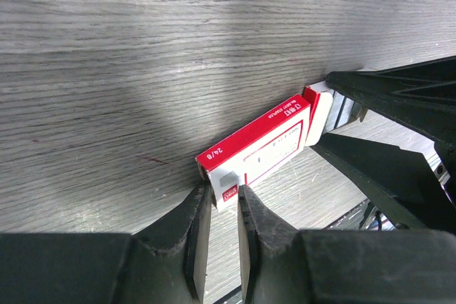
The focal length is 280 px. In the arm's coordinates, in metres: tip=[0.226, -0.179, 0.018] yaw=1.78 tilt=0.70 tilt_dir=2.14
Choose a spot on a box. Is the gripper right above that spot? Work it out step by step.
Box: pixel (246, 156)
Going straight down, the gripper lands at: (221, 188)
Offset right in the picture ≈ 0.010 m
Offset up in the picture ≈ 0.021 m
Picture right, in the arm's axes = (cos(yaw), sin(yaw)) = (cos(1.78), sin(1.78)) = (-0.208, 0.978)
Picture up, in the arm's axes = (-sin(yaw), cos(yaw)) = (-0.978, -0.208)
Move = offset right × picture right + offset up × picture up = 0.010 × (-0.208, 0.978) + 0.021 × (-0.978, -0.208) = (-0.023, 0.005) m
Goal = tip + move = (0.226, -0.179) + (-0.023, 0.005) = (0.203, -0.174) m
Length of the move = √((-0.023)² + 0.005²) = 0.024 m
Lined up (within 0.02 m)? 0.024 ≥ 0.02, so no
